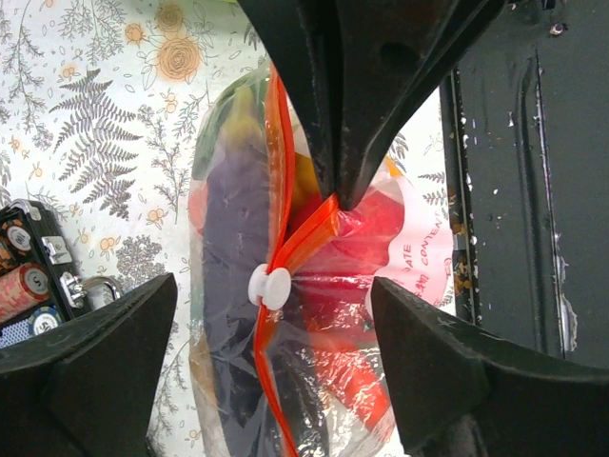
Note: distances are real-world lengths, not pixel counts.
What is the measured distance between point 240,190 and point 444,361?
0.116m

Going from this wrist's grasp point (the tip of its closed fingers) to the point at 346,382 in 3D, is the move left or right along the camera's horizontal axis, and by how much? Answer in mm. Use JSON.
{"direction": "right", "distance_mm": 29}

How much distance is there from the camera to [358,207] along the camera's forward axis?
156 millimetres

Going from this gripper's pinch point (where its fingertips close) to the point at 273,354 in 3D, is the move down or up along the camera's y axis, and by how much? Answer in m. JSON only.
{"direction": "down", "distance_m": 0.029}

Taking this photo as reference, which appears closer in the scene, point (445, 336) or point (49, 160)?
point (445, 336)

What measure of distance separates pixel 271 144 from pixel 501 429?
0.133 metres

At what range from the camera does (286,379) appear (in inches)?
6.23

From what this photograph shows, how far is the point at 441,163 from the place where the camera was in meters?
0.353

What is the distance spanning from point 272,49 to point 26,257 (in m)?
0.415

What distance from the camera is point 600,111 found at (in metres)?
0.336

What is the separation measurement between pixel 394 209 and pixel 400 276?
27 mm

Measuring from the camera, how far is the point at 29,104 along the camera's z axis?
0.411m

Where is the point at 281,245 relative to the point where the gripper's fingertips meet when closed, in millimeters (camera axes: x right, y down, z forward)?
(3, -14, 4)

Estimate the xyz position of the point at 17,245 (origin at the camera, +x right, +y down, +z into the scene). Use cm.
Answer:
(-28.7, 1.7, 38.7)

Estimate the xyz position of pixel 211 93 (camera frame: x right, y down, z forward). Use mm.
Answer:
(-88, -127, 383)

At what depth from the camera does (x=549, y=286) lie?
13.33 inches

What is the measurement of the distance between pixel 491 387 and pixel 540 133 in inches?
13.20

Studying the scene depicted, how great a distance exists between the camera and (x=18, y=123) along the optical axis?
41.3cm

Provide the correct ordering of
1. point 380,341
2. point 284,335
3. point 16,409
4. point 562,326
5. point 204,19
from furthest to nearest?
point 204,19
point 562,326
point 284,335
point 380,341
point 16,409

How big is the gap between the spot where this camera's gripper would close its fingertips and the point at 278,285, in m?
0.002

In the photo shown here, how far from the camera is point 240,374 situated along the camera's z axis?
162mm

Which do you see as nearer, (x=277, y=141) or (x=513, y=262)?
(x=277, y=141)

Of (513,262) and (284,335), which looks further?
(513,262)

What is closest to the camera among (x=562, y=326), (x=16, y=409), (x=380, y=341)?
(x=16, y=409)

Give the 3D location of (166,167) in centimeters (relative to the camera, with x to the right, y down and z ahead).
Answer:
(-13.4, -5.9, 38.8)

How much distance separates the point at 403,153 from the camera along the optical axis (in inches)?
14.09

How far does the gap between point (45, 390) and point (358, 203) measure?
0.107 meters
